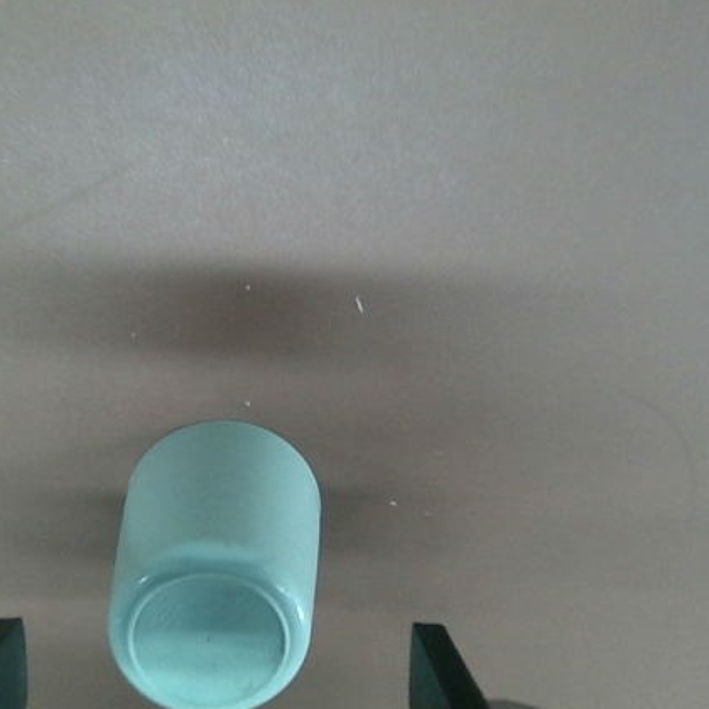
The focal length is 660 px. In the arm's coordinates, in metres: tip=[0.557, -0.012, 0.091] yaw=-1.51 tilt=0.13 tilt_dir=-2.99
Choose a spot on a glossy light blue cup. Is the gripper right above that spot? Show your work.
Glossy light blue cup: at (213, 600)
Where the gripper would land: (226, 612)
Gap right in the picture ~ -0.004 m
Gap up in the picture ~ 0.003 m
Picture right, in the arm's axes = (cos(yaw), sin(yaw)) = (cos(-1.51), sin(-1.51)) = (0.061, -0.998)
Picture up, in the arm's axes = (-sin(yaw), cos(yaw)) = (0.998, 0.061)
Move = gap right * picture right + gap up * picture up = -0.004 * (0.061, -0.998) + 0.003 * (0.998, 0.061) = (0.003, 0.004) m
New position = tip + move = (0.557, -0.012) + (0.003, 0.004) = (0.560, -0.008) m
Length of the move = sqrt(0.003**2 + 0.004**2) = 0.005 m
Lined up (within 0.02 m)? 0.005 < 0.02, so yes
